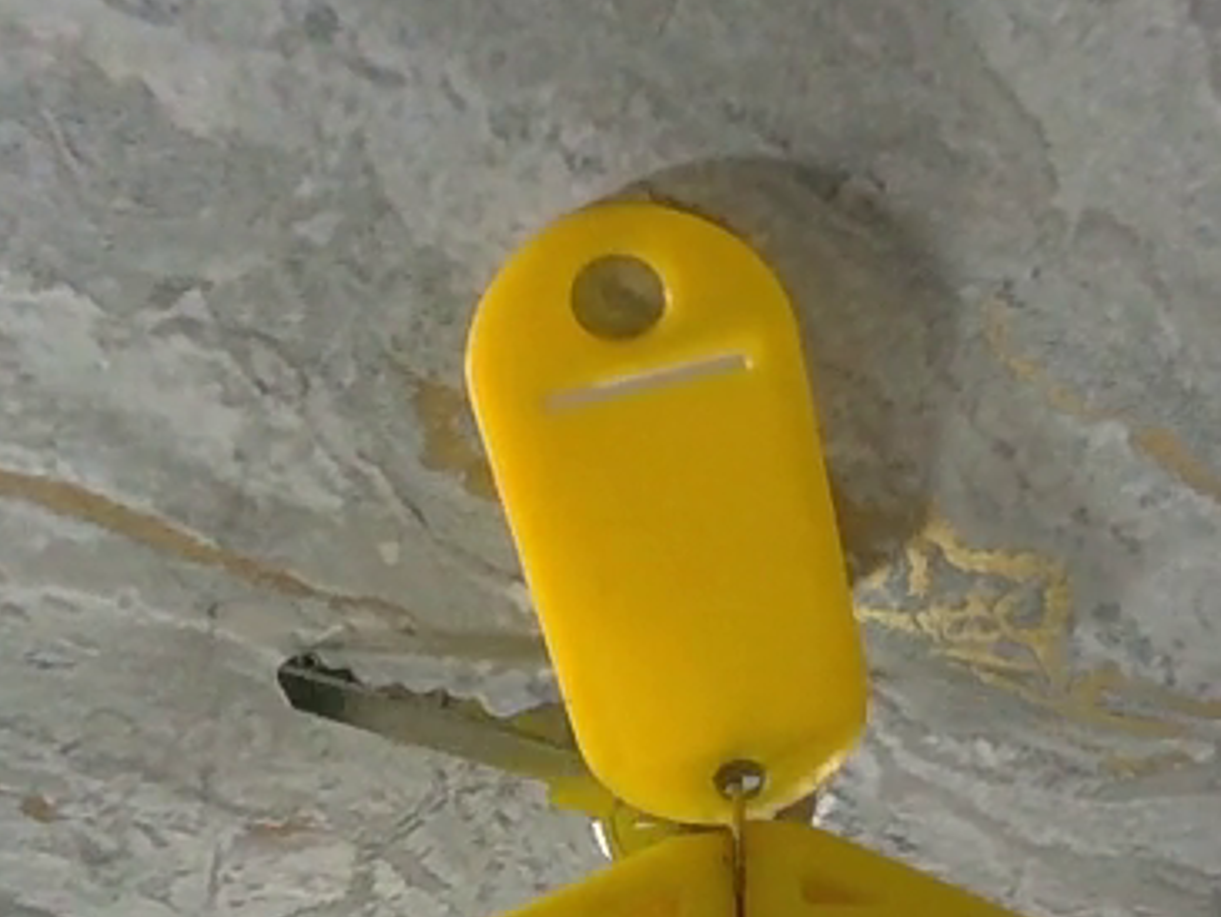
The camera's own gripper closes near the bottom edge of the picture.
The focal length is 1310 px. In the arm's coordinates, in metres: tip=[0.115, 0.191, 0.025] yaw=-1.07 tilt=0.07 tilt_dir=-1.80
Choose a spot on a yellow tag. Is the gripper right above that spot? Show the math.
Yellow tag: pixel (660, 507)
Spot straight below the gripper: (733, 839)
Offset right in the image ≈ -0.004 m
Offset up in the image ≈ 0.027 m
Image right, in the arm's axes = (cos(yaw), sin(yaw)) = (cos(-1.07), sin(-1.07)) = (0.480, -0.877)
Image up, in the arm's axes = (-sin(yaw), cos(yaw)) = (0.877, 0.480)
Move = offset right × image right + offset up × image up = -0.004 × (0.480, -0.877) + 0.027 × (0.877, 0.480) = (0.022, 0.016) m
New position = tip + move = (0.115, 0.191) + (0.022, 0.016) = (0.137, 0.207) m
Length of the move = √(0.022² + 0.016²) = 0.027 m
Lined up (within 0.02 m)? 0.027 ≥ 0.02, so no
